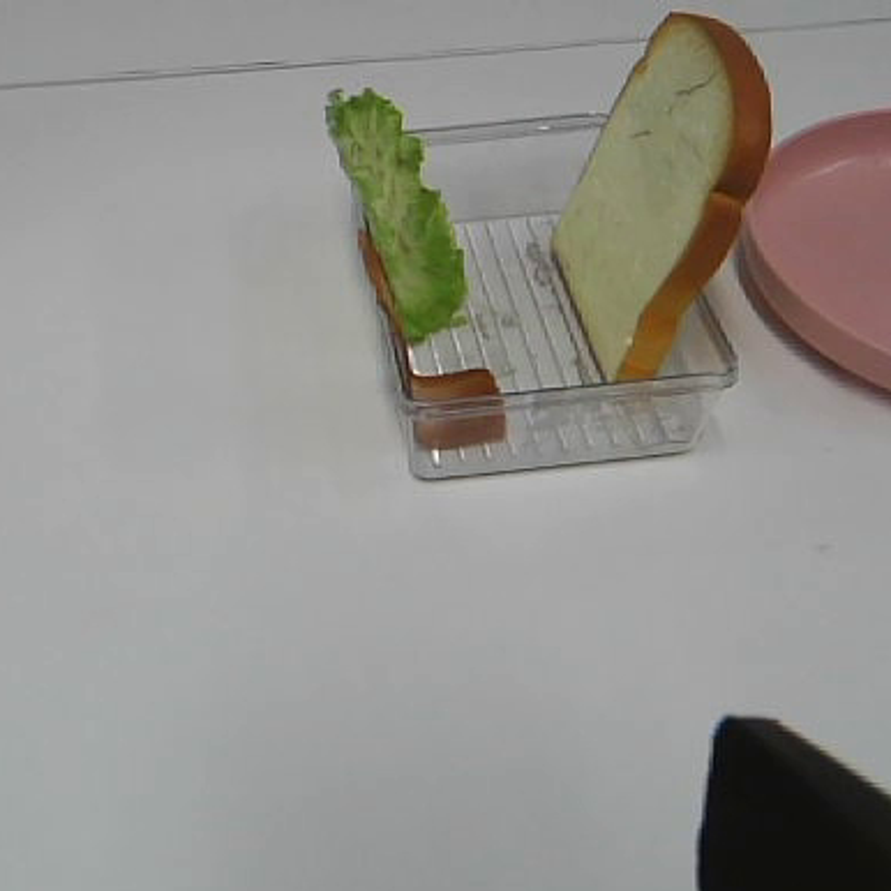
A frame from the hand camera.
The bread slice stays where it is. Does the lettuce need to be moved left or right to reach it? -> Right
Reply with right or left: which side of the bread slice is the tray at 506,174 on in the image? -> Left
